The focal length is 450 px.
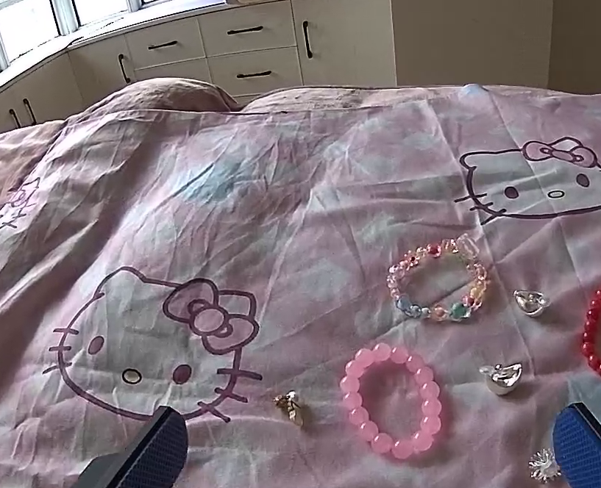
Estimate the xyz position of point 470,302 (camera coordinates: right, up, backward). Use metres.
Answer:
(0.119, -0.041, -0.300)

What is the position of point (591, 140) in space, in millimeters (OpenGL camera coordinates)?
(303, 119, -399)

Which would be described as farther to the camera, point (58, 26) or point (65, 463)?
point (58, 26)

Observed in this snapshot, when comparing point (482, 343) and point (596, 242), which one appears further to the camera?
point (596, 242)

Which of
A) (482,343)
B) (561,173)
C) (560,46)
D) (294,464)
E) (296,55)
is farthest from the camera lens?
(296,55)

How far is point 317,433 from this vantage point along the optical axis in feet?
0.81

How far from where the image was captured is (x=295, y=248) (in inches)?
14.83

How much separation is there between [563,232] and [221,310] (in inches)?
10.93

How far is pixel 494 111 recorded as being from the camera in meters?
0.48

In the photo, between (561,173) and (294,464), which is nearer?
(294,464)

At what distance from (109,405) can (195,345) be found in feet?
0.25

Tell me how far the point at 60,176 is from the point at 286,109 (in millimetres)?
300

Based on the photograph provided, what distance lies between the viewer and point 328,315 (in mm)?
318

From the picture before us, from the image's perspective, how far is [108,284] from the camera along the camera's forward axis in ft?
1.16

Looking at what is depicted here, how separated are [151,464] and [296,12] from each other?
1.48 m

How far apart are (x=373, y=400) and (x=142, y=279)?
0.21 metres

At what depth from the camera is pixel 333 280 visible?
0.34 meters

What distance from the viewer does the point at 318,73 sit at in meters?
1.46

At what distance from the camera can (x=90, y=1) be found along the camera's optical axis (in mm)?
2184

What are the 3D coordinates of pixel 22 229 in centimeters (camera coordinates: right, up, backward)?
(-29.2, 2.1, -40.7)

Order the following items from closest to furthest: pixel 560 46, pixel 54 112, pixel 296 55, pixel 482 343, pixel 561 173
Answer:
pixel 482 343
pixel 561 173
pixel 560 46
pixel 296 55
pixel 54 112

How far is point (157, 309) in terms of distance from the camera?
0.33m

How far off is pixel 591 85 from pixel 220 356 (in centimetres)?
115.6
